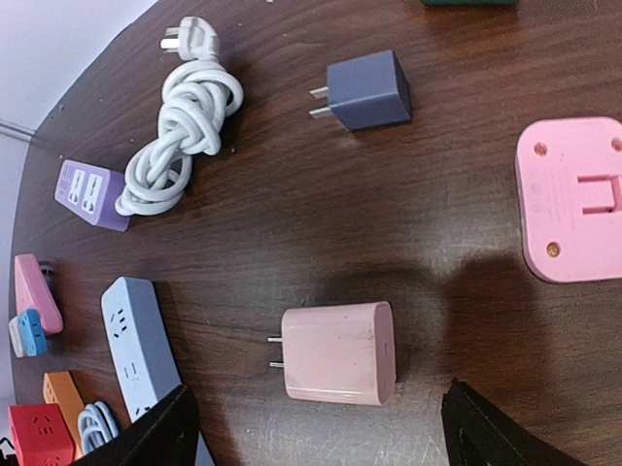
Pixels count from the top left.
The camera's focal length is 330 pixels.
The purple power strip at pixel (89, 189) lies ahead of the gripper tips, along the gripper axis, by 7.0 inches.
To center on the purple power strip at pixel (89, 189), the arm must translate left.
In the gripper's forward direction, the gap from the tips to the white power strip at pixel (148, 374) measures 2.4 inches.
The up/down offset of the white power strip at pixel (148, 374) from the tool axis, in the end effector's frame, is 2.6 inches down.
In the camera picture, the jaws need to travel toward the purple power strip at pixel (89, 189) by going up.
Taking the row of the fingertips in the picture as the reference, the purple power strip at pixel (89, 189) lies above it.
